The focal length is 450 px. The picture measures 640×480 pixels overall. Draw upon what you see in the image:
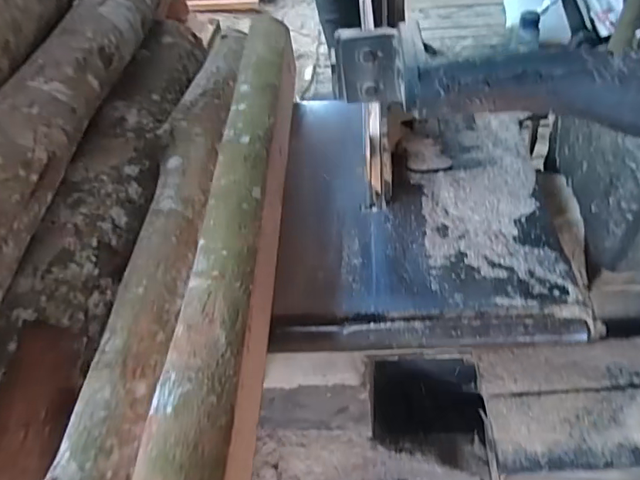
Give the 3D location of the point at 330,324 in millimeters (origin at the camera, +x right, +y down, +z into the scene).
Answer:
(21, 150, 789)

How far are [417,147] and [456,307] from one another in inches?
15.66

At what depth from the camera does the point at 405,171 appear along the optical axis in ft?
3.254

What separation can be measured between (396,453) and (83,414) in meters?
1.029

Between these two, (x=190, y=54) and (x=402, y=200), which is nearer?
(x=402, y=200)

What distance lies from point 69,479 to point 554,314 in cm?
73.4

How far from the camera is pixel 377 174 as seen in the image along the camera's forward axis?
94.0cm

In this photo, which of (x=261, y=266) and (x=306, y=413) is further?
(x=306, y=413)

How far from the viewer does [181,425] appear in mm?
534

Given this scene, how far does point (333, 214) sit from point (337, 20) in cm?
113.7

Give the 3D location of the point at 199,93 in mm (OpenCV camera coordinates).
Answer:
(-254, -315, 1027)

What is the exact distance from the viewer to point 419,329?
75.3 cm

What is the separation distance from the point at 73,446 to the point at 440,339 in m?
0.536

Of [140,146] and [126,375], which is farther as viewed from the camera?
[140,146]

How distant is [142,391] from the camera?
607 millimetres

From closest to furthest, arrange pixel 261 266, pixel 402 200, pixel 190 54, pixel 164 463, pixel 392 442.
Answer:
pixel 164 463 < pixel 261 266 < pixel 402 200 < pixel 190 54 < pixel 392 442

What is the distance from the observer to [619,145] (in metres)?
0.777

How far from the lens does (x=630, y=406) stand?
2.666 feet

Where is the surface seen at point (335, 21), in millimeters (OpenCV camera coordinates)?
(67, -834, 1781)

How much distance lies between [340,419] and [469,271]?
0.702 meters

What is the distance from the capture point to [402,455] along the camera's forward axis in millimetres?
1347

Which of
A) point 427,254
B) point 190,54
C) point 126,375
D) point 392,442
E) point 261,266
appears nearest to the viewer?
point 126,375

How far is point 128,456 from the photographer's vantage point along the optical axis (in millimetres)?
560
